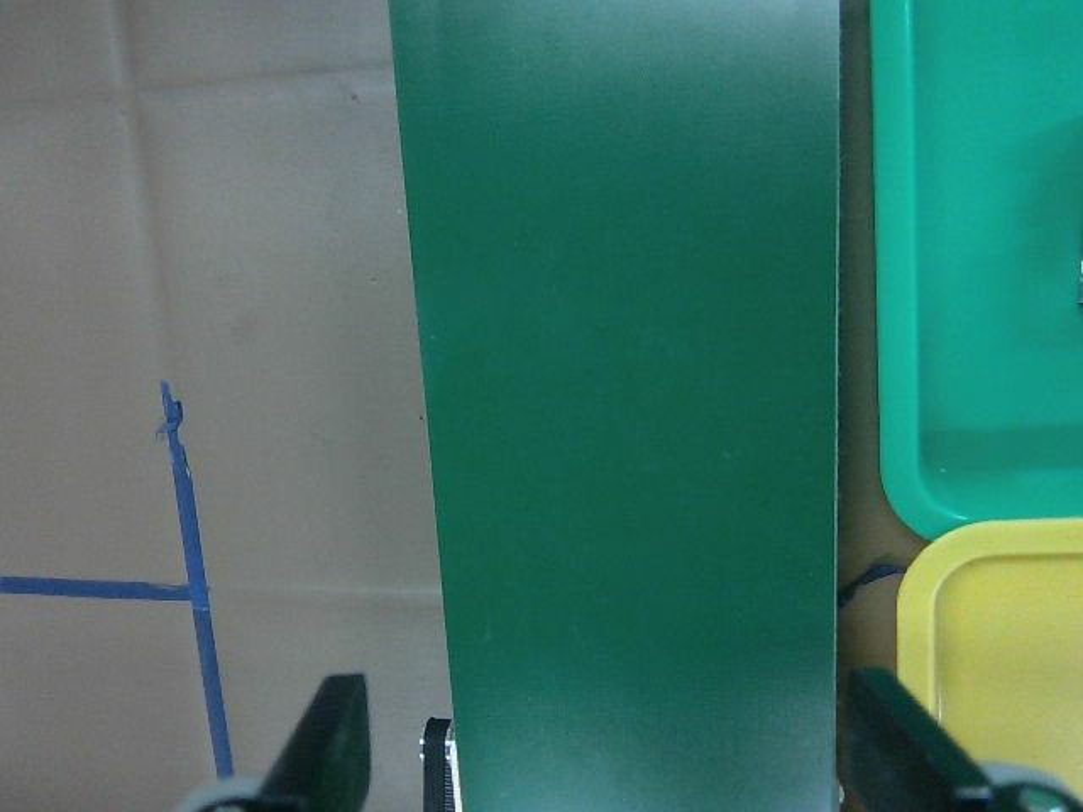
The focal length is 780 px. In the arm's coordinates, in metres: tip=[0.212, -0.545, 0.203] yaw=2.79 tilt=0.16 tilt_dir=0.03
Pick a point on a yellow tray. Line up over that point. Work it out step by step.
Yellow tray: pixel (990, 599)
Where the gripper would land: (633, 510)
Offset right in the picture ≈ 0.152 m
Offset up in the picture ≈ -0.055 m
Picture right, in the arm's axes = (cos(yaw), sin(yaw)) = (cos(2.79), sin(2.79)) = (-0.939, 0.344)
Picture up, in the arm's axes = (-sin(yaw), cos(yaw)) = (-0.344, -0.939)
Move = offset right · picture right + offset up · picture up = 0.152 · (-0.939, 0.344) + (-0.055) · (-0.344, -0.939) = (-0.124, 0.104) m
New position = tip + move = (0.212, -0.545) + (-0.124, 0.104) = (0.088, -0.441) m
Length of the move = √((-0.124)² + 0.104²) = 0.162 m
Lined up to begin with (within 0.02 m)? 0.162 ≥ 0.02, so no
